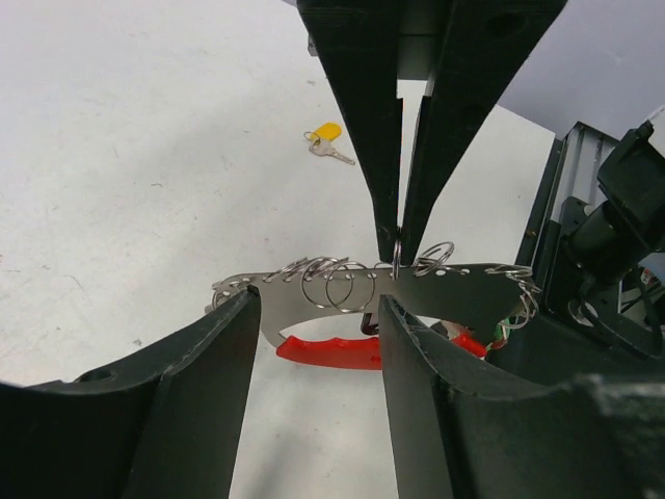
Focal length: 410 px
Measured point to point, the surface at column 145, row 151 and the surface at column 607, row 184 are 43 centimeters apart.
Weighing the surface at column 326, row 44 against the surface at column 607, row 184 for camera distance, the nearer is the surface at column 326, row 44.
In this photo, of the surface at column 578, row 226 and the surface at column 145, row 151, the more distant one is the surface at column 578, row 226.
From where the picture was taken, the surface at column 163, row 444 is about 7 centimeters away.
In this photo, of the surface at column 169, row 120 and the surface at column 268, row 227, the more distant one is the surface at column 169, row 120.
